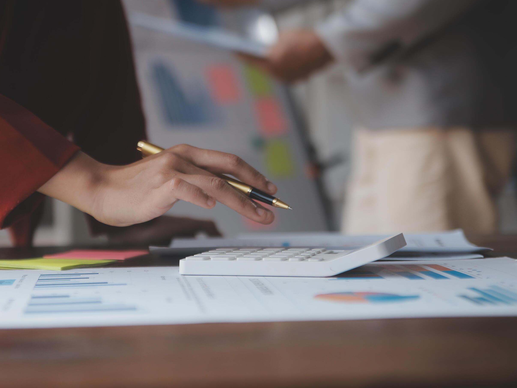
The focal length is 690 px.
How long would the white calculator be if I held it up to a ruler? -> The real-world length of the white calculator comes to approximately 15.9 centimetres.
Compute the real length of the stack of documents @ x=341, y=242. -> Tip to tip, the stack of documents @ x=341, y=242 measures about 31.1 centimetres.
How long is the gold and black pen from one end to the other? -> The maximum extent of the gold and black pen is roughly 13.9 centimetres.
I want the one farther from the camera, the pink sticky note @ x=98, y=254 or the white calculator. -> Of the pink sticky note @ x=98, y=254 and the white calculator, the more remote from the camera is the pink sticky note.
